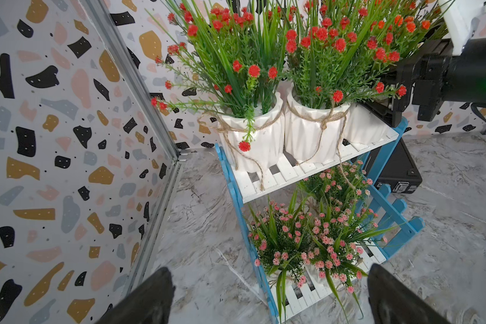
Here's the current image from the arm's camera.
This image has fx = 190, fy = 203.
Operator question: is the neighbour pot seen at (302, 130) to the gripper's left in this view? no
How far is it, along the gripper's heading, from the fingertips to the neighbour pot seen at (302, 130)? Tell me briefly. Estimated 18.0 cm.
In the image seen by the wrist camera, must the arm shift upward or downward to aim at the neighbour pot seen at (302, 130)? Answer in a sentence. Shift up, then it points at the neighbour pot seen at (302, 130).
